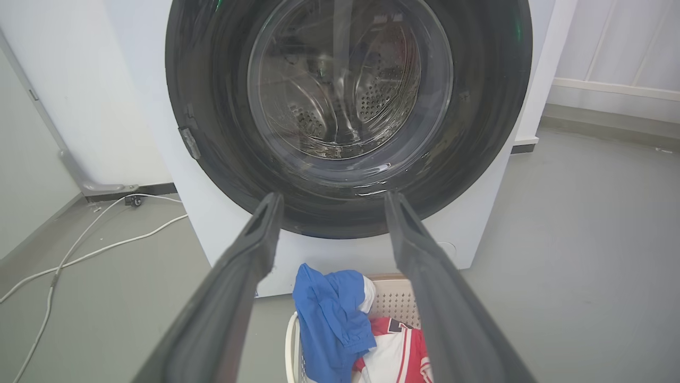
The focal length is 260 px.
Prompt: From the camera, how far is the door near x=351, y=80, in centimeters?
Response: 42.1 centimeters.

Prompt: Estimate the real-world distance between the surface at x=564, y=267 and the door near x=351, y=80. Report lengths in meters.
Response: 0.759 meters.

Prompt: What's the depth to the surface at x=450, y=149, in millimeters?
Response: 420 millimeters.

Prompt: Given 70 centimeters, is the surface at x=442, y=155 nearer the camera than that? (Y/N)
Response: Y.

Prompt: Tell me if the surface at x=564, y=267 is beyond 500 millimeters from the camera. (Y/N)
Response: Y.

